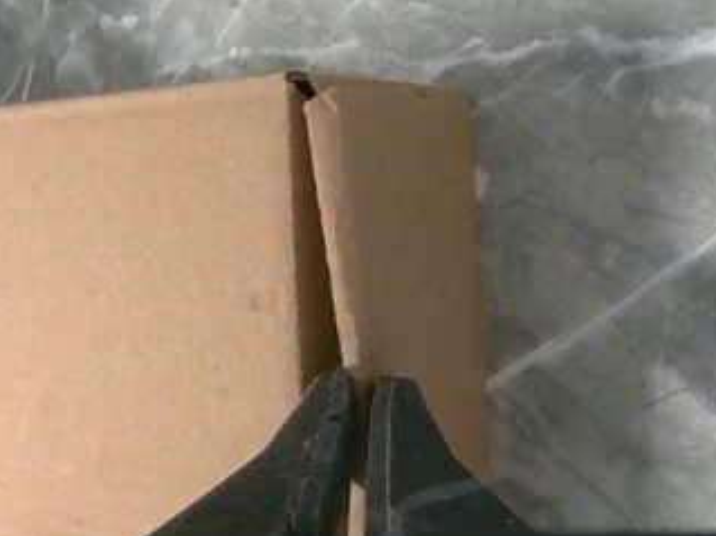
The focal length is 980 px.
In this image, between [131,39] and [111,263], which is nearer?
[111,263]

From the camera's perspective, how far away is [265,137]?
151mm

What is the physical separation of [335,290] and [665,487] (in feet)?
0.22

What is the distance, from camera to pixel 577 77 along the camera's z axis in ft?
0.55

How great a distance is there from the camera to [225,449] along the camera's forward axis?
0.537 ft

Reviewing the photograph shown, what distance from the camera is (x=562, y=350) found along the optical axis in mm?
177

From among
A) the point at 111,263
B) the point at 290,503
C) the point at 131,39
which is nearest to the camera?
the point at 290,503

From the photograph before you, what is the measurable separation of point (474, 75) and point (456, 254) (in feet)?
0.11

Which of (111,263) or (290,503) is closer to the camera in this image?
(290,503)

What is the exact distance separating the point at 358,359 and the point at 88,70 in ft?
0.55

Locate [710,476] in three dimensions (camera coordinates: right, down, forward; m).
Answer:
(0.059, 0.035, 0.159)

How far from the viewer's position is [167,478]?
6.81 inches

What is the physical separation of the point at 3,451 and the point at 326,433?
11.0 centimetres

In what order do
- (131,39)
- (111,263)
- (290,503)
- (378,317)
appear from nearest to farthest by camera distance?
(290,503) < (378,317) < (111,263) < (131,39)

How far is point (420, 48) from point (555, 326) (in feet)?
0.20

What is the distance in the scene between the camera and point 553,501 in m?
0.18

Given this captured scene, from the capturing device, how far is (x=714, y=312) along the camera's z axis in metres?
0.15

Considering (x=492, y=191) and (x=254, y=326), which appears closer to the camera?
(x=254, y=326)

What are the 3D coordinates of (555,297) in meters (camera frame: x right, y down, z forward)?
(0.036, 0.005, 0.176)

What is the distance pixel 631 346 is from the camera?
16.7 centimetres

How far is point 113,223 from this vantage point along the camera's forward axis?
0.17 metres

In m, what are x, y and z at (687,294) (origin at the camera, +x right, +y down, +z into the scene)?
(0.054, 0.004, 0.157)

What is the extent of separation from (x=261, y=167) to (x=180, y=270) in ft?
0.08
